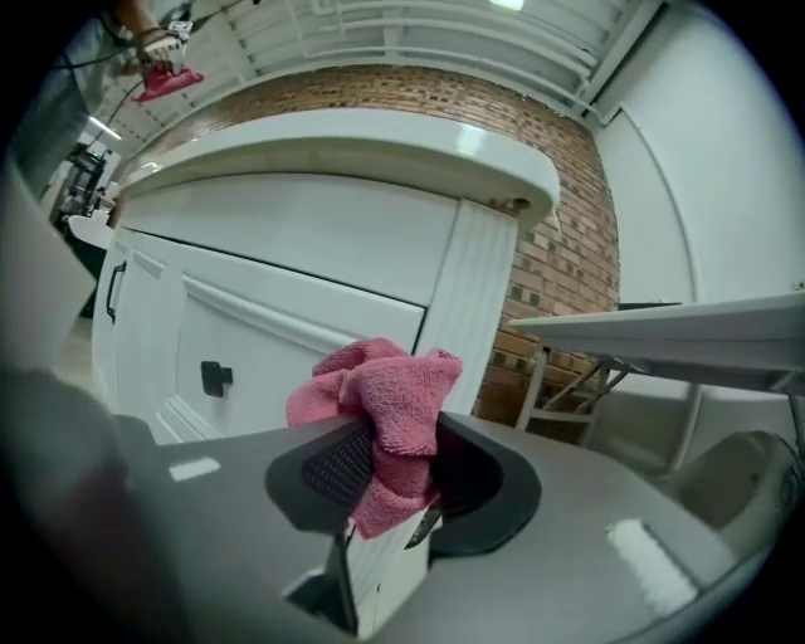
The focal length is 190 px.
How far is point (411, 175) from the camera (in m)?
0.125
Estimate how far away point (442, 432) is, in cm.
8.5
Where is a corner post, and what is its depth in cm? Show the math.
Position in the image: (462, 315)
Opposite edges: (431, 298), (499, 318)
Span in the image = √((499 − 431)² + (318 − 298)²) = 71 px
Actual span ≈ 5.0 cm
Depth = focal length × actual span / span in the image = 190 × 5.0 / 71 = 13.4 cm
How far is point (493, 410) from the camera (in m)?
0.590
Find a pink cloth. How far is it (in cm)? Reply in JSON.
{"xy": [385, 414], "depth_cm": 8.3}
